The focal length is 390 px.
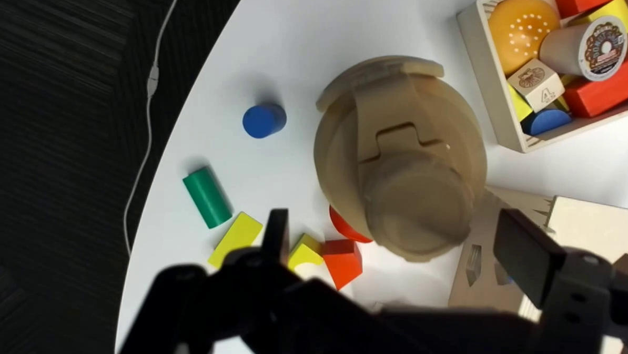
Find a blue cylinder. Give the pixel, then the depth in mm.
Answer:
(262, 120), 345 mm

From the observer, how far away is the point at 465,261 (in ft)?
1.320

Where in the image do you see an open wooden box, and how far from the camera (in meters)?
(496,75), 0.327 meters

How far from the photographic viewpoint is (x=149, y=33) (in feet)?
3.896

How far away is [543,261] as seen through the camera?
126 mm

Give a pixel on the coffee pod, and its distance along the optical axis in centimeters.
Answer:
(584,49), 30.5 centimeters

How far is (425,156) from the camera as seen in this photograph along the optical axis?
5.73 inches

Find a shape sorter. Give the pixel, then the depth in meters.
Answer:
(595, 220), 0.266 meters

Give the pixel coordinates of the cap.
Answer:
[418,206]

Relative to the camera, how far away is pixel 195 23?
116.1 centimetres

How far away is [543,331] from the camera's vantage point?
77 mm

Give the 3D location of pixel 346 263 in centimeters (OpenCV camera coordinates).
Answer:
(3.3, 8.9, 39.7)

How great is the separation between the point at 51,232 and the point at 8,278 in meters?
0.267

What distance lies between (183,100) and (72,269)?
2.446 ft

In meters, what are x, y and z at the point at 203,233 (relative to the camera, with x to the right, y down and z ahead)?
(-0.125, 0.064, 0.441)

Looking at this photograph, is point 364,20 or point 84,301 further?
point 84,301

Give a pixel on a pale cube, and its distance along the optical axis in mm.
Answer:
[538,84], 336 mm

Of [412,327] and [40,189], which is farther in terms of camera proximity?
[40,189]

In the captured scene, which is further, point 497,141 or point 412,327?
point 497,141

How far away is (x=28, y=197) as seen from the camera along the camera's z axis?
134.9 cm

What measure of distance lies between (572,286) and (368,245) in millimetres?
338

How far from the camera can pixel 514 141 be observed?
0.339m

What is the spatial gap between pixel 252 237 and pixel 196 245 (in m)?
0.067
